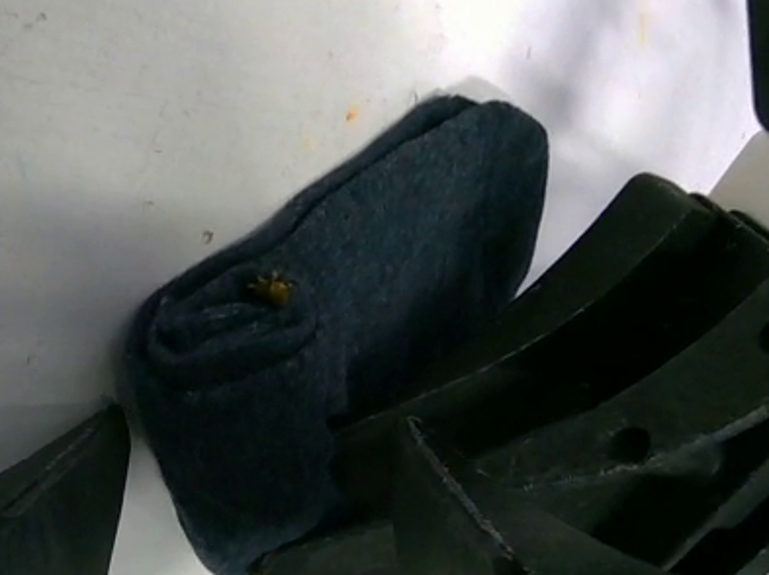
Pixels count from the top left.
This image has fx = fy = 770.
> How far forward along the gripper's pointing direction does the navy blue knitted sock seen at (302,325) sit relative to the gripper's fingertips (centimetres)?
2.0
